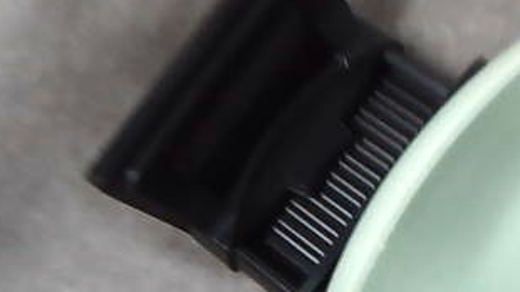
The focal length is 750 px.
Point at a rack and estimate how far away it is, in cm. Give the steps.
Location: (245, 151)
Edge pixels: (202, 244), (360, 17)
Apparent size = sqrt((360 - 202)**2 + (244 - 17)**2) = 277 px
Real size ~ 11.0 cm
Depth = focal length * real size / apparent size = 750 * 11.0 / 277 = 29.8 cm
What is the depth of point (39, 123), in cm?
36.2
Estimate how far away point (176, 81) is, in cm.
25.4
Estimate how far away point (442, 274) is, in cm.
18.7
